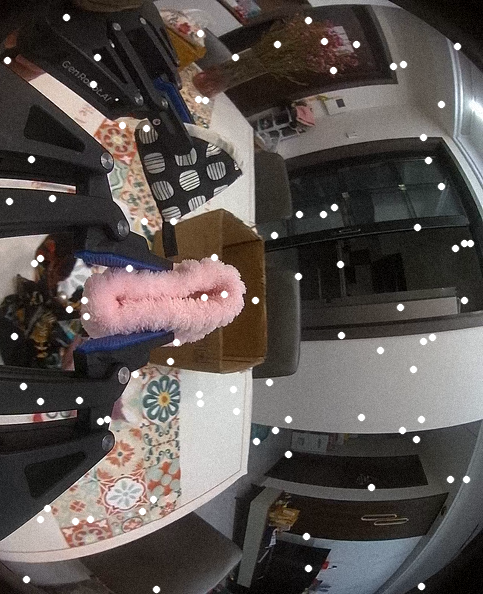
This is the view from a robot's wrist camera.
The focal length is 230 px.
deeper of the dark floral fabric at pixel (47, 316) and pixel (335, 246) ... pixel (335, 246)
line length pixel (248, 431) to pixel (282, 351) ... 0.28 m
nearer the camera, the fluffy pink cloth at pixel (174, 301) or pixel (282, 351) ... the fluffy pink cloth at pixel (174, 301)
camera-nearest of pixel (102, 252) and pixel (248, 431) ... pixel (102, 252)
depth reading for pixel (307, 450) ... 2.83 m
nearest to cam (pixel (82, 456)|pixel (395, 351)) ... pixel (82, 456)
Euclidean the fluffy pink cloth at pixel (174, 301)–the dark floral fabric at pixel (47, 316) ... 0.21 m
